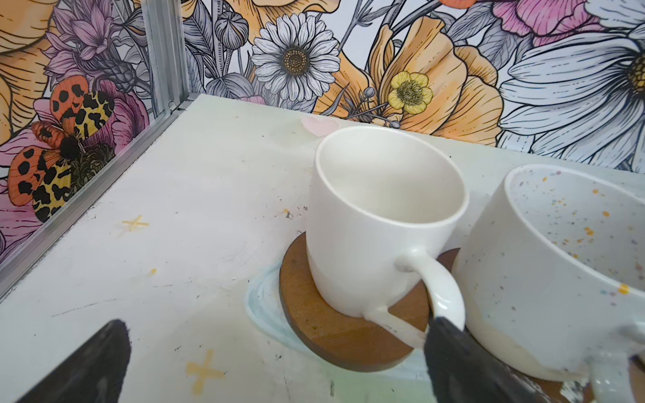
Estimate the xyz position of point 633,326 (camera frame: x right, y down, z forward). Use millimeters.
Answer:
(132, 48, 160)

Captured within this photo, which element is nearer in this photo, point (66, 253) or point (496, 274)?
point (496, 274)

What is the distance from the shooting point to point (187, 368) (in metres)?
0.190

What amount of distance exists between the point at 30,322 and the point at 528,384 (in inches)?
12.46

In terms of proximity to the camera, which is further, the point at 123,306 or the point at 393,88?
the point at 393,88

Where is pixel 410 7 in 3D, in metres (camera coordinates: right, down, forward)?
(0.107, -0.225, 0.374)

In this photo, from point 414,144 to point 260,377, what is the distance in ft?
0.542

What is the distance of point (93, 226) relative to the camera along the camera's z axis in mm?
242

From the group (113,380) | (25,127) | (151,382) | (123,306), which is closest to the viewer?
(113,380)

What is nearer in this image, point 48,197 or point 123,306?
point 123,306

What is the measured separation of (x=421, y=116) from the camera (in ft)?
1.521

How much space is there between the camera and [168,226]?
10.11 inches

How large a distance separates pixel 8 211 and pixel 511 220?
389 mm

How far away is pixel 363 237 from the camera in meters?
0.150

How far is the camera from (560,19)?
37.2 centimetres

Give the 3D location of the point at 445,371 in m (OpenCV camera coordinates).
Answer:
(0.033, 0.044, 0.097)

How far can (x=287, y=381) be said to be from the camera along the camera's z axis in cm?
19.8

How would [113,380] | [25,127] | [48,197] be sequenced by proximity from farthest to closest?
[48,197] → [25,127] → [113,380]

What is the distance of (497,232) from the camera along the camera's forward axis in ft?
0.623

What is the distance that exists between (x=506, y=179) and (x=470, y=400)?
0.463 ft

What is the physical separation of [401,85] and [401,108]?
0.033m

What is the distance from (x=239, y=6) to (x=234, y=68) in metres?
0.085

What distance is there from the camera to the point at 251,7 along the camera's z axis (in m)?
0.385
